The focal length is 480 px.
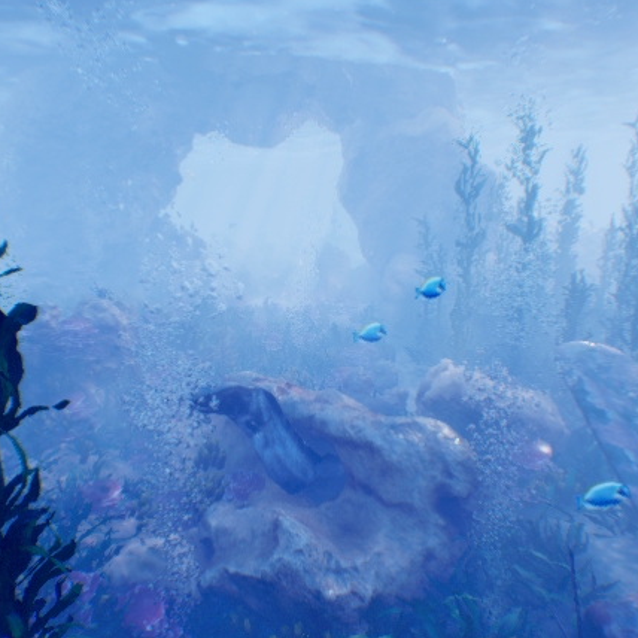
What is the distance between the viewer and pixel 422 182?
24726 millimetres

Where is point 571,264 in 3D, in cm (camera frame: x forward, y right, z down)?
(2013, 1028, -219)

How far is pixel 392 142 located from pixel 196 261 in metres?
12.3

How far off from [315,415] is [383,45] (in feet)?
61.3

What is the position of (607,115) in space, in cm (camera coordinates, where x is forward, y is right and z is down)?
(4121, 2376, -1679)

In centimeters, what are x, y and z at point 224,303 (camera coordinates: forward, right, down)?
(3033, -613, -96)

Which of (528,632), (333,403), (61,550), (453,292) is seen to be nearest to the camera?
(61,550)

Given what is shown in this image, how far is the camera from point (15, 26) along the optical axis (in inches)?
708

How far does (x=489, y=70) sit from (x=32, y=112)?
23.6 meters

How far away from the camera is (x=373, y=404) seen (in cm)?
1339

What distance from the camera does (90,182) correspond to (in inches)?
971

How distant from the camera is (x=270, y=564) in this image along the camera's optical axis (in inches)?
287

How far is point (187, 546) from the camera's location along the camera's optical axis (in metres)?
8.31

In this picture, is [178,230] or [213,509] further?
[178,230]

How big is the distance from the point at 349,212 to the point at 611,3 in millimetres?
14488

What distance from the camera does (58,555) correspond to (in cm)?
359

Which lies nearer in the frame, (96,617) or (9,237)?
(96,617)

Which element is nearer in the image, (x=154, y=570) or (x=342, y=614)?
(x=342, y=614)

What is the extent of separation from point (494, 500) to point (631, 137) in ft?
202

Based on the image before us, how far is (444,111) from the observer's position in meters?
27.0

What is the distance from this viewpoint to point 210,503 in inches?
355

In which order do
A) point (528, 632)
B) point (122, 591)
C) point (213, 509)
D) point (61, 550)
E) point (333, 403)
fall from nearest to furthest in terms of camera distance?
1. point (61, 550)
2. point (528, 632)
3. point (122, 591)
4. point (213, 509)
5. point (333, 403)

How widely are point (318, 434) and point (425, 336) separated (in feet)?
34.6
